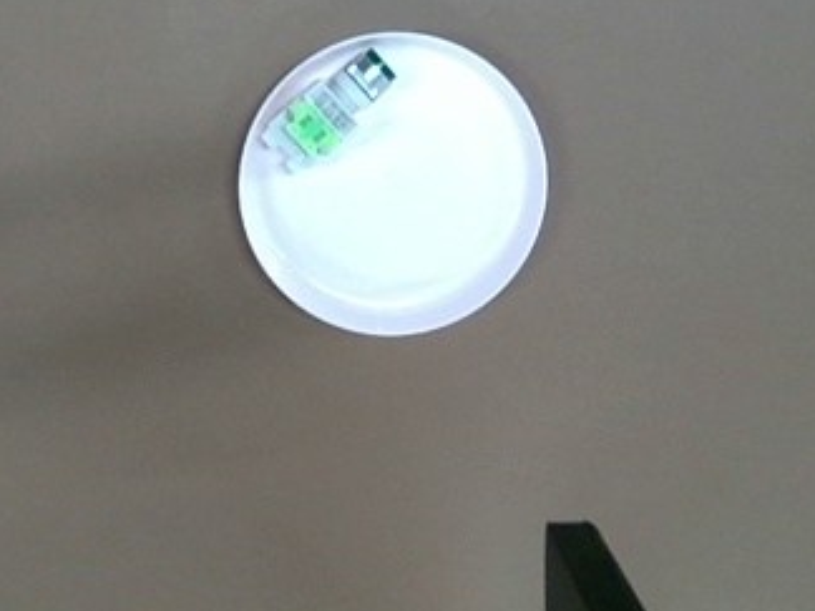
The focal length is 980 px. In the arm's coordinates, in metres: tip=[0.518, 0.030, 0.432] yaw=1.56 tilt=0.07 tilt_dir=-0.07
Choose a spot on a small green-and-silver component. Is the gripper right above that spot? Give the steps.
Small green-and-silver component: at (313, 124)
Spot straight below the gripper: (299, 158)
Gap right in the picture ≈ 0.008 m
Gap up in the picture ≈ 0.021 m
Picture right, in the arm's axes = (cos(yaw), sin(yaw)) = (cos(1.56), sin(1.56)) = (0.011, 1.000)
Picture up, in the arm's axes = (-sin(yaw), cos(yaw)) = (-1.000, 0.011)
Move = gap right * picture right + gap up * picture up = 0.008 * (0.011, 1.000) + 0.021 * (-1.000, 0.011) = (-0.021, 0.008) m
New position = tip + move = (0.518, 0.030) + (-0.021, 0.008) = (0.497, 0.038) m
Distance to move = sqrt((-0.021)^2 + 0.008^2) = 0.022 m
Lined up (within 0.02 m)? 0.022 >= 0.02, so no
